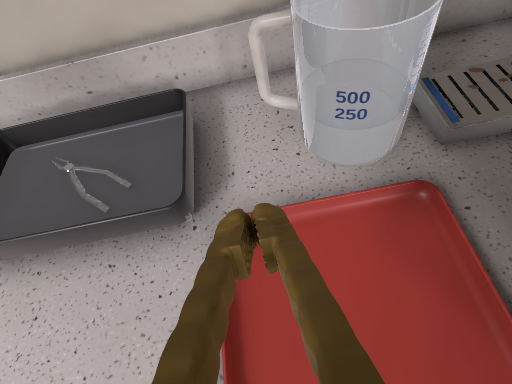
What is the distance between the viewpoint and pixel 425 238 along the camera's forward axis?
298 millimetres

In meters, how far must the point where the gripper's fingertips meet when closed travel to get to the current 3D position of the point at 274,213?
0.02

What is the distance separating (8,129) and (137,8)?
25.9 centimetres

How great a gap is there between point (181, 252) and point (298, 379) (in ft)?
0.56

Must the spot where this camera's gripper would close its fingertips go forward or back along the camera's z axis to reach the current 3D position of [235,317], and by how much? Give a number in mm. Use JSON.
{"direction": "forward", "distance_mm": 115}

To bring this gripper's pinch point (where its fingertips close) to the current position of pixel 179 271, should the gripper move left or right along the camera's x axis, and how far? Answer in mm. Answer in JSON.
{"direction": "left", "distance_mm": 81}

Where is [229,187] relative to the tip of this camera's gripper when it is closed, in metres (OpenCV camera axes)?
(-0.032, -0.026, 0.206)

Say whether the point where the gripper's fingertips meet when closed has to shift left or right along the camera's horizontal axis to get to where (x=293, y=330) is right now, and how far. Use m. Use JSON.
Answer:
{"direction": "right", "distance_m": 0.035}

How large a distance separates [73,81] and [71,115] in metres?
0.06

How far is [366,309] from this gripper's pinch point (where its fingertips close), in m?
0.17

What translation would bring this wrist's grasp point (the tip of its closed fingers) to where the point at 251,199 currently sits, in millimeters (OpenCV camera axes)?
(-4, -12, 191)

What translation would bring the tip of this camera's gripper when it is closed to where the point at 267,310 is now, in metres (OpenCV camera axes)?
(0.012, 0.091, 0.115)

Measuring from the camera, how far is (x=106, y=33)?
0.42 m

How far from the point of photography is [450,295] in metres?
0.27

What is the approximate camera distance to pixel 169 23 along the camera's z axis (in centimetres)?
42.3

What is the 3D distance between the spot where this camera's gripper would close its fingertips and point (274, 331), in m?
0.15

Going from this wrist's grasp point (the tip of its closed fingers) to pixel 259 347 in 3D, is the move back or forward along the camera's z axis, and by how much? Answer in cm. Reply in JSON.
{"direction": "forward", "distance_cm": 9.9}

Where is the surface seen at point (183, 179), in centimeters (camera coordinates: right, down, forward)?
(-7.9, -1.4, 33.3)

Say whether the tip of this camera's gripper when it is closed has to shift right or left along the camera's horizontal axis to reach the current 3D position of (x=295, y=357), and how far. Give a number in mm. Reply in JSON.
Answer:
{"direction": "right", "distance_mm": 35}

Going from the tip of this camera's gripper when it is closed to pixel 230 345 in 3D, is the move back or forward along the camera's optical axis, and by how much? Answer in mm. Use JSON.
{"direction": "forward", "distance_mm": 97}
